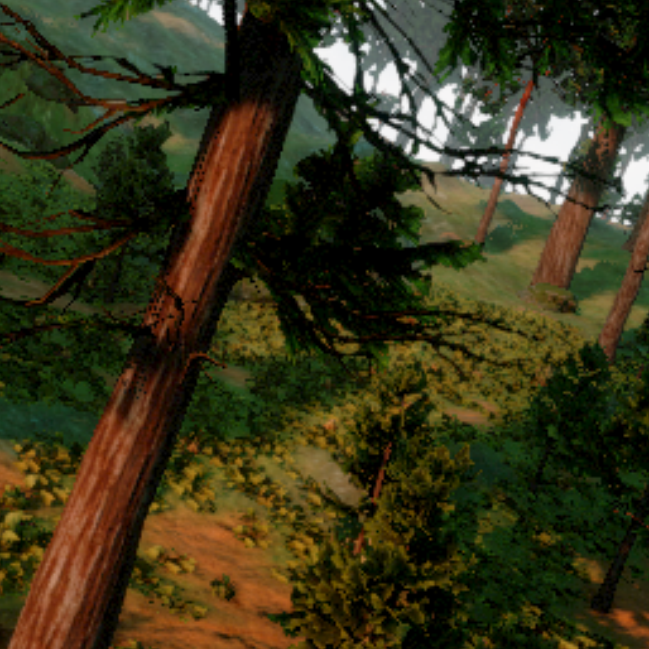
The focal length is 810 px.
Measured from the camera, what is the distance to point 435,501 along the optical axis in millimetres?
6835

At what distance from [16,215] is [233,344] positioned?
11.9 meters

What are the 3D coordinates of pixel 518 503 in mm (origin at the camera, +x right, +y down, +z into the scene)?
(4336, 4104, 18126)

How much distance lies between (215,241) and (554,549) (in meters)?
13.5

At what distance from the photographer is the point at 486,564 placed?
1510cm

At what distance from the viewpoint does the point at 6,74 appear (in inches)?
1959

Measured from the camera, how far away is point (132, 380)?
5138 millimetres

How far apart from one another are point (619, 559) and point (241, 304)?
1811 cm

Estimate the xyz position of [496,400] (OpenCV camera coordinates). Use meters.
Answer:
(5.28, 2.46, 25.29)

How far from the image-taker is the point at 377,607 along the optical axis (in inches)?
260

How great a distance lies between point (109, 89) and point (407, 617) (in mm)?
63377

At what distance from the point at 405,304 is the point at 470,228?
50.5 metres

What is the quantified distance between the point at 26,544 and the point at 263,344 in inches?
609

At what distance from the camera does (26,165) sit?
35.9 m

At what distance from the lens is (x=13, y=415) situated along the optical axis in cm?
1470

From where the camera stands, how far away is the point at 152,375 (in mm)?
5108

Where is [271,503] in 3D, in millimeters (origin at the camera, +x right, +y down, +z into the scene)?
(-1044, 3496, 15245)

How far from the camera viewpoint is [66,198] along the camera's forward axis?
117 feet
